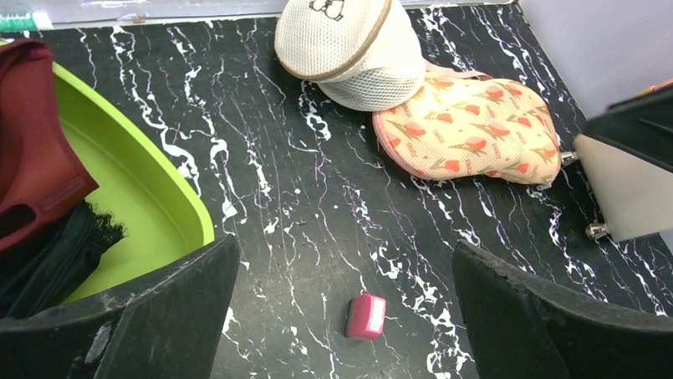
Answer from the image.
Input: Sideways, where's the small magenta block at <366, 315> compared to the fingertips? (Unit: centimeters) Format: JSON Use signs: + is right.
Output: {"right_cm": 1.9}
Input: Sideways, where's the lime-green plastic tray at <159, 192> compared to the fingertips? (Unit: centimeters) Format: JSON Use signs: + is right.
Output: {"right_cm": -17.3}
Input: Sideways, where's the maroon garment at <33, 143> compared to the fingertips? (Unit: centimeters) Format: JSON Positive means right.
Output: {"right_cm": -20.8}
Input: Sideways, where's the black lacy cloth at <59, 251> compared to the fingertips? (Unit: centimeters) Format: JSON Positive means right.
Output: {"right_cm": -20.2}
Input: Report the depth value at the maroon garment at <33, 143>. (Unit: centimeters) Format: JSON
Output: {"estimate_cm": 23.7}
